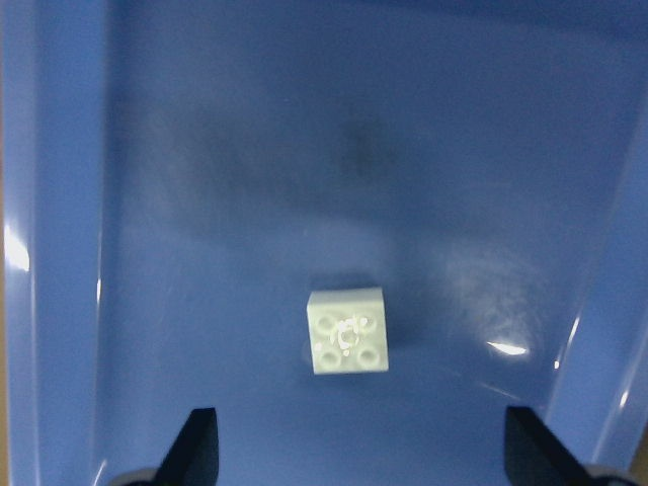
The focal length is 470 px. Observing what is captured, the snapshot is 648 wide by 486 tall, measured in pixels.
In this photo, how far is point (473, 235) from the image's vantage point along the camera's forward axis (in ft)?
0.703

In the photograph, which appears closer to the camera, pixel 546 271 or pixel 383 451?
pixel 546 271

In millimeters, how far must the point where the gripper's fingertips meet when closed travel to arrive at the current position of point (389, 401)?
82

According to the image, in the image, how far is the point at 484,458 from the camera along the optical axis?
243 millimetres

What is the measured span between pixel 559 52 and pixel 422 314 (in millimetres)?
128

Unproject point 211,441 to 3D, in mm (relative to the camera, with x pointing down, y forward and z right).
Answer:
(59, 138, -35)

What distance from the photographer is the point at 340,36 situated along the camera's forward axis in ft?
0.644

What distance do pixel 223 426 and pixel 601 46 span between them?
25.0 cm

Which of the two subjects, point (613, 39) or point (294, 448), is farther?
point (294, 448)

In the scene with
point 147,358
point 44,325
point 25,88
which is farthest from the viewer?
point 147,358

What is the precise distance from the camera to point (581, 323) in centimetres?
22.1

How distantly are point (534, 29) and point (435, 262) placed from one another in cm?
10.6

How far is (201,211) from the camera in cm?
21.6

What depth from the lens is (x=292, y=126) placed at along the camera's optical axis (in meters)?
0.206

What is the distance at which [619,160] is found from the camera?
0.204 meters

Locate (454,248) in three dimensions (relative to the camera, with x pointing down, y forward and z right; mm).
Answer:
(3, 216, 58)

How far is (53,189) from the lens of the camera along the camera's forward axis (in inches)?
7.57

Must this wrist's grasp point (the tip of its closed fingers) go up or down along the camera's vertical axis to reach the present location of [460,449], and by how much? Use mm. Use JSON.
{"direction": "down", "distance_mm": 49}

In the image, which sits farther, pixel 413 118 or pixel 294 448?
pixel 294 448

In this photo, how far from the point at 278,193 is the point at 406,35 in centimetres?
8.6

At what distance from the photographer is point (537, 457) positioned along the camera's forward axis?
0.122 m

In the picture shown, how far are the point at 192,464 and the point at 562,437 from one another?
0.191 m

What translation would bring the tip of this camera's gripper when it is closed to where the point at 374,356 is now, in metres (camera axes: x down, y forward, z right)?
(-0.009, 0.043, 0.008)

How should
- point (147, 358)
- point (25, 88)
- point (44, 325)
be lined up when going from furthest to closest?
point (147, 358) → point (44, 325) → point (25, 88)

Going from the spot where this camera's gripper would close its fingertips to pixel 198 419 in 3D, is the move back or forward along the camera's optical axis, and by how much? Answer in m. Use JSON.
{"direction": "back", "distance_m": 0.025}

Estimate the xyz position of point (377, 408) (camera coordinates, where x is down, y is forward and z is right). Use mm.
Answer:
(85, 238, 25)

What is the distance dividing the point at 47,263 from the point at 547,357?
23.2 centimetres
